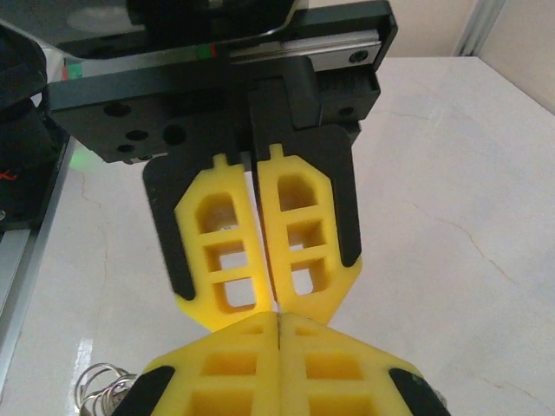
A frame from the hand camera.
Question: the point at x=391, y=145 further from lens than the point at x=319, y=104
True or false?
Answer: true

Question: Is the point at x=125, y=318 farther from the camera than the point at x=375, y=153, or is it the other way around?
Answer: the point at x=375, y=153

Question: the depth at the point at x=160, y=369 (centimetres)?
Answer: 6.3 centimetres

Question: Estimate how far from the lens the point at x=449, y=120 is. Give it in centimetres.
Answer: 50.1 centimetres

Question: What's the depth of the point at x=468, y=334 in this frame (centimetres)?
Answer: 27.8 centimetres

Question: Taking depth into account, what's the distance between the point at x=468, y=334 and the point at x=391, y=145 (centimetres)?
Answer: 25.3 centimetres

